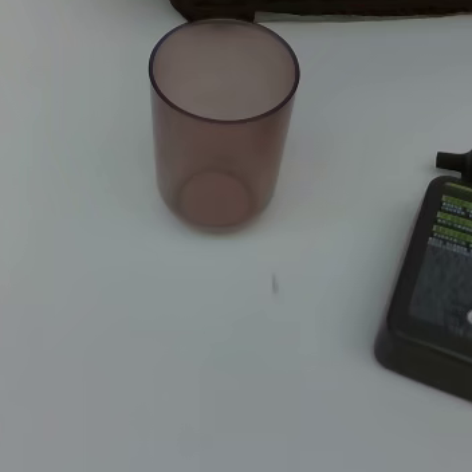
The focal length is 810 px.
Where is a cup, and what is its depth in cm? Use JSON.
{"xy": [224, 75], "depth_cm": 41.4}
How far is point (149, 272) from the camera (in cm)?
42.2
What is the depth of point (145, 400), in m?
0.383
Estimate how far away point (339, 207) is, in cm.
45.2
